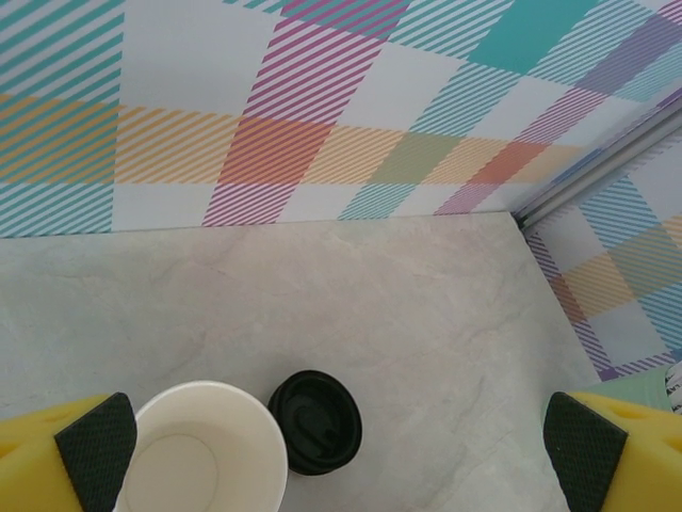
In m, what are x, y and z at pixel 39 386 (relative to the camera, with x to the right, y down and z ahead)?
(-0.230, 0.101, 0.323)

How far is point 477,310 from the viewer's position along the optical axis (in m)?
0.589

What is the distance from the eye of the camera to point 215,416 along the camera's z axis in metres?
0.264

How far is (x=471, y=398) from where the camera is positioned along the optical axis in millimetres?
509

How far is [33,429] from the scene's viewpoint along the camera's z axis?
0.241ft

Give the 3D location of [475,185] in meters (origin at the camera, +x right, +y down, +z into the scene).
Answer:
(0.203, -0.104, 0.602)

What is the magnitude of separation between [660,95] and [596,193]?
0.183m

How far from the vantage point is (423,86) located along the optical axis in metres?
0.371

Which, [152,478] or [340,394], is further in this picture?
[340,394]

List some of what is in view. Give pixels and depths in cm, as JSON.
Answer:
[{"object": "paper cup", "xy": [201, 452], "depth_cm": 30.6}]

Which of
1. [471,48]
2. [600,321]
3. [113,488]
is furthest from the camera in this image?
[600,321]

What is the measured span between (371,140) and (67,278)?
12.18 inches

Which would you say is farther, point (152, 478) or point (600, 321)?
point (600, 321)

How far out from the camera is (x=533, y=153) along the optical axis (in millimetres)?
573

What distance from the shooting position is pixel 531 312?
0.643m

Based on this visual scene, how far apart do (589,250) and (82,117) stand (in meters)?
0.749

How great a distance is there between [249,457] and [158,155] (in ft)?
0.782

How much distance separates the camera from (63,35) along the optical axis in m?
0.230
